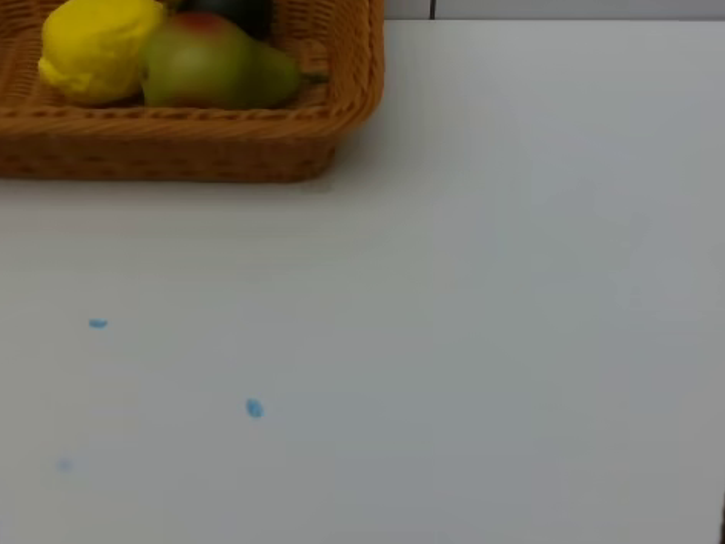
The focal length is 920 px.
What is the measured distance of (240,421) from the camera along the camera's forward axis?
434 mm

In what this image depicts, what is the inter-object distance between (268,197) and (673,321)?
23.4cm

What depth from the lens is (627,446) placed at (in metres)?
0.425

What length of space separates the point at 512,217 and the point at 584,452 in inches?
6.19

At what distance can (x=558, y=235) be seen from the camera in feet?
1.707

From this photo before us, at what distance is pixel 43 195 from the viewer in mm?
544

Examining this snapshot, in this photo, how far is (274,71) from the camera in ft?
1.776

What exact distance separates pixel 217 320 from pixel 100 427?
0.268ft

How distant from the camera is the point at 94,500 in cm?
40.5

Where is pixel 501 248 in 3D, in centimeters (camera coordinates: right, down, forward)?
(7.7, -1.3, 51.4)

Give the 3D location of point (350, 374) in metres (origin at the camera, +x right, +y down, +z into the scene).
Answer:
(-0.006, 0.050, 0.453)

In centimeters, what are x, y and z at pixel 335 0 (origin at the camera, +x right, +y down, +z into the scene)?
(-1.8, -17.9, 61.4)

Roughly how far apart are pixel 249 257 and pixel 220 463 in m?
0.132

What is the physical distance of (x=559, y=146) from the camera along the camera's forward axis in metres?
0.576

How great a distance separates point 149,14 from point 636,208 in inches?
11.93

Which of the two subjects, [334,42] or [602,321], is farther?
[334,42]

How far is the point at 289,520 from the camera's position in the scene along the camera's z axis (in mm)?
399

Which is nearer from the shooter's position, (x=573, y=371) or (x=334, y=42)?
(x=573, y=371)

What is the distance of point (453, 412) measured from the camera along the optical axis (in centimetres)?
43.7

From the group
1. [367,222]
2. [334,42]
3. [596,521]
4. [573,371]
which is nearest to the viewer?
[596,521]

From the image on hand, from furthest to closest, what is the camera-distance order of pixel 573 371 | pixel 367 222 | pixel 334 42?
pixel 334 42
pixel 367 222
pixel 573 371

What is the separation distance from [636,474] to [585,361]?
0.064 meters

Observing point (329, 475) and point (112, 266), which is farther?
point (112, 266)
